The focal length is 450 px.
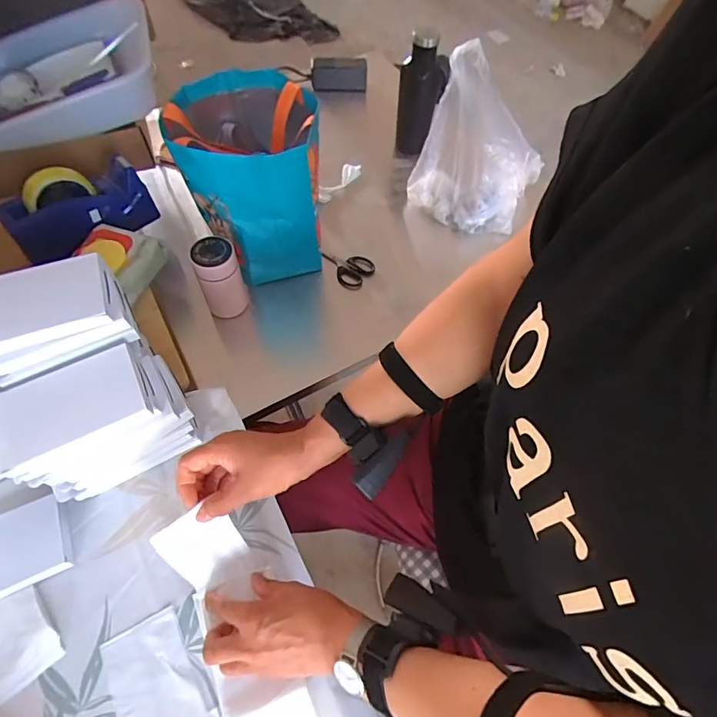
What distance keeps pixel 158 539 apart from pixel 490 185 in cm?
75.5

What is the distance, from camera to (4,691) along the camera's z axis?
45.2 cm

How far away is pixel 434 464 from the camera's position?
1.485 ft

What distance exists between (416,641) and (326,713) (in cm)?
15.8

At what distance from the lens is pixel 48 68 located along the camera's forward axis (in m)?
0.876

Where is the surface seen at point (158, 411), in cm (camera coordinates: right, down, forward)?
(-21.2, 5.6, 48.0)

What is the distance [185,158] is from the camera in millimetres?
612

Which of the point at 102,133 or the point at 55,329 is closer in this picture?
the point at 55,329

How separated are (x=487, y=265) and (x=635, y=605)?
26.8 cm

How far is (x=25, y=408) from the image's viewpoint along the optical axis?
1.501ft

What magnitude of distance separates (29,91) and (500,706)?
1109mm

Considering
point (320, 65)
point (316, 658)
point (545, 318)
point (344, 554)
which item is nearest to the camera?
point (545, 318)

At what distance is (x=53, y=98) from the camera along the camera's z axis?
0.815 m

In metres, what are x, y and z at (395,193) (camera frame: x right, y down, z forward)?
(0.077, -0.339, 0.928)

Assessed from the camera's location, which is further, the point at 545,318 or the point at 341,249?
the point at 341,249

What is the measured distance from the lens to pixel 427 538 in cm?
56.6

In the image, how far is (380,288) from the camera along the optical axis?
81.8cm

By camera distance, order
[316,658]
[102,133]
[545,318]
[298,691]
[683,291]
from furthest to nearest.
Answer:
[102,133], [298,691], [316,658], [545,318], [683,291]

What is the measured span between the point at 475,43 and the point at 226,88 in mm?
418

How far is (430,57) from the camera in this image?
33.66 inches

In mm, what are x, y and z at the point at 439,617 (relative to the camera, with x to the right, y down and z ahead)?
(70, 223, 389)

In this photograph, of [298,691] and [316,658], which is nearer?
[316,658]

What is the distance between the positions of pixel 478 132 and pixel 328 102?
547mm
